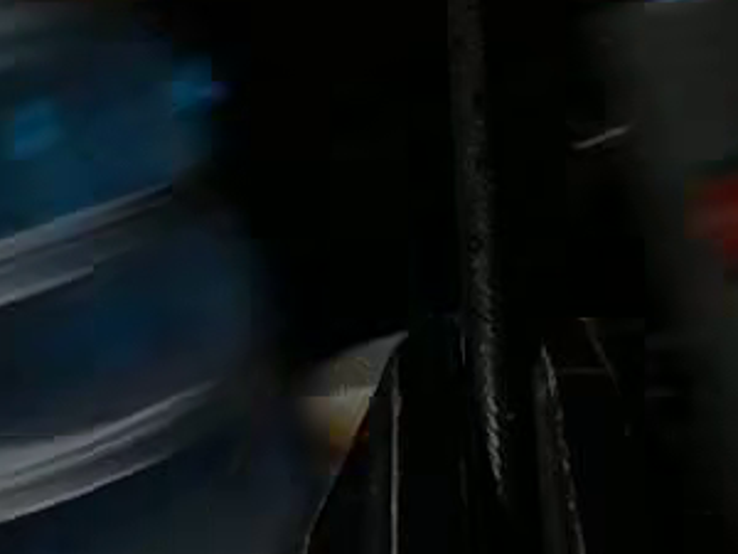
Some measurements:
dist point (340,486) to point (552,552), in centimeters? 2.4 cm
the camera and point (559,530) more than 10 cm apart? Yes or no? no
Find the distance between point (471,382) and the camera. Report lengths in centimeters. 8.6 cm
Depth of point (500,368) from the viewer, in centimeters? 8.5 cm
